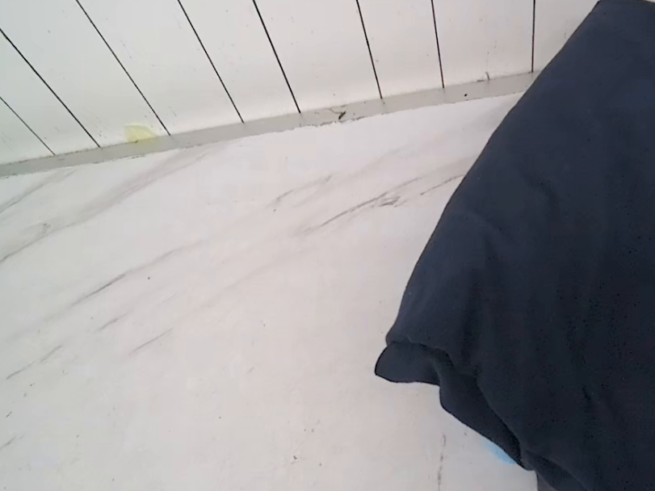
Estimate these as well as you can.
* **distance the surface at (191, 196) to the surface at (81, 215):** 10.5 centimeters
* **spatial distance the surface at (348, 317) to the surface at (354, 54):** 21.6 centimeters
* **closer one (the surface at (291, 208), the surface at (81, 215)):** the surface at (291, 208)
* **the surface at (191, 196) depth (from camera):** 49.4 centimeters
